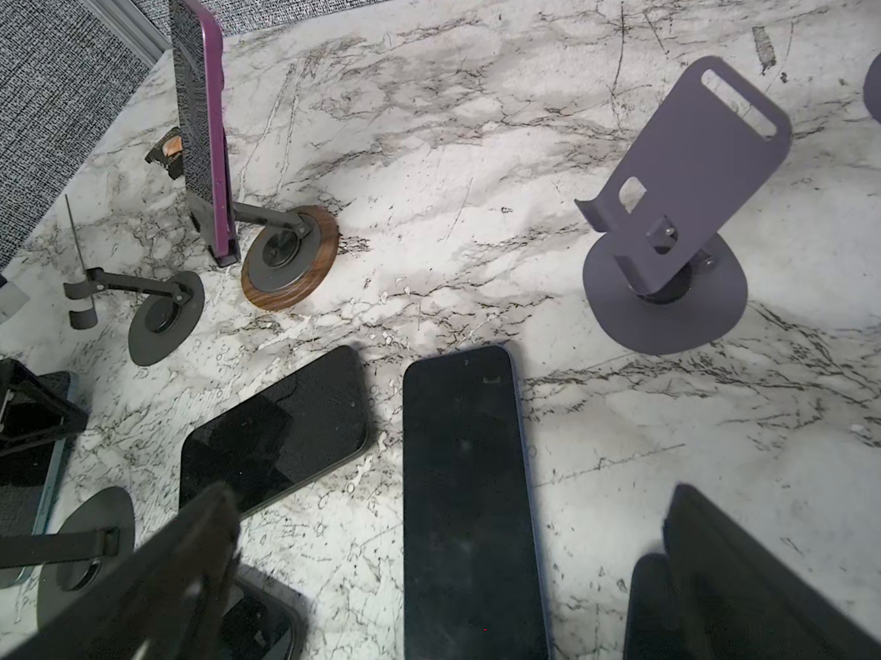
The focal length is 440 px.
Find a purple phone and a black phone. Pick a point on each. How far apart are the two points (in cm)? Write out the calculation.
Purple phone: pixel (195, 30), depth ~ 24.7 cm
Black phone: pixel (474, 612), depth ~ 20.9 cm
Offset across the image ~ 31.8 cm
Depth offset = 24.7 - 20.9 = 3.8 cm
Straight-line distance = sqrt(offset across the image**2 + depth offset**2) = sqrt(31.8**2 + 3.8**2) = 32.0 cm
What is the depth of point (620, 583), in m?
0.201
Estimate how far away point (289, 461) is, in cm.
28.4
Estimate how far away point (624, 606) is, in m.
0.196
